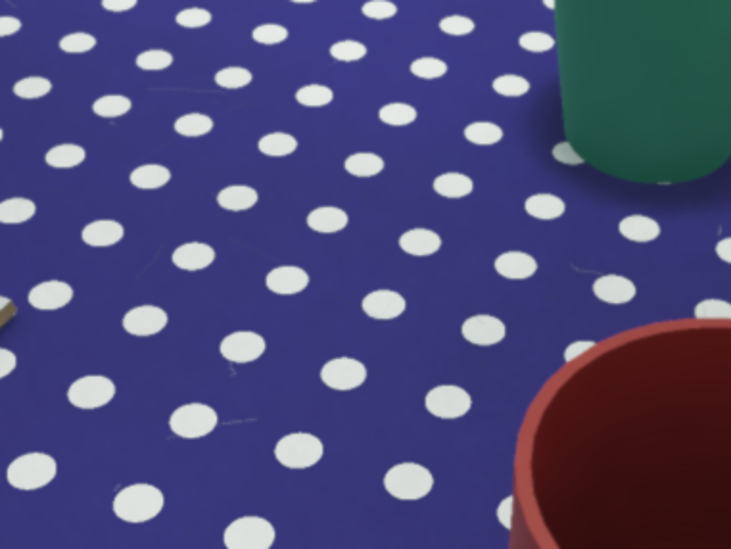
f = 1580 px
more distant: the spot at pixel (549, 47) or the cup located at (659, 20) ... The spot at pixel (549, 47)
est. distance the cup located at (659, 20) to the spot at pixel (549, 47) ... 12.2 centimeters
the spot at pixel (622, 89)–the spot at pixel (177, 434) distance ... 18.4 centimeters
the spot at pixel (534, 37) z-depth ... 61.4 centimeters
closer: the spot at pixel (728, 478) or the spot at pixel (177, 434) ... The spot at pixel (728, 478)
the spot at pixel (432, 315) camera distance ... 49.2 centimeters
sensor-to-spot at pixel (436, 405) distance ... 46.2 centimeters
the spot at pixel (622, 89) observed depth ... 51.5 centimeters
